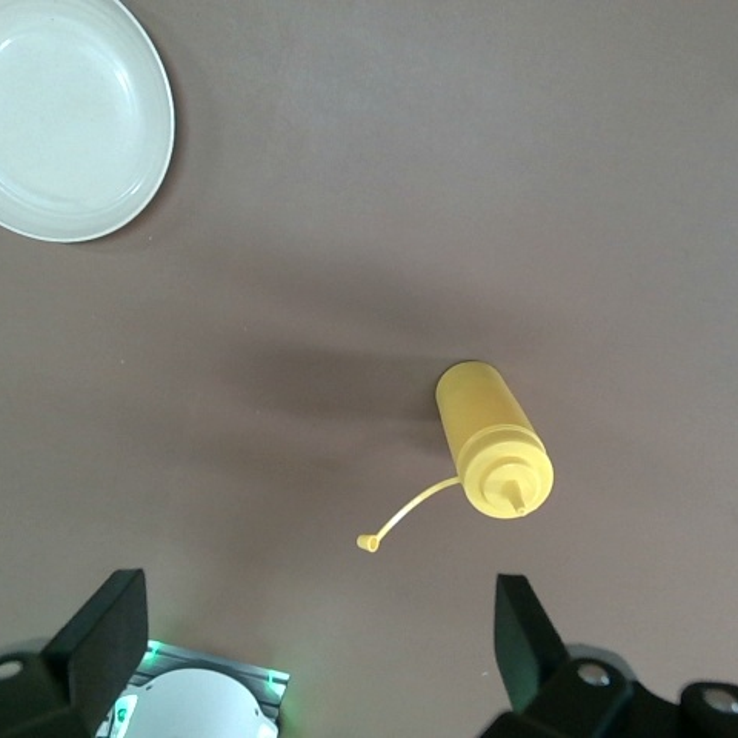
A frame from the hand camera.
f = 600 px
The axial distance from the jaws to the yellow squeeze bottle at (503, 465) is 22.6 cm.
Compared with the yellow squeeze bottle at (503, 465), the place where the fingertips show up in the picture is lower.
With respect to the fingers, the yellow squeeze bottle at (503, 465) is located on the right.
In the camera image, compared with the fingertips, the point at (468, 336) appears higher.
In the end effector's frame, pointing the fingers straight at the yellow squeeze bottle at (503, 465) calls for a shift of 10.4 cm to the right and 2.8 cm down.
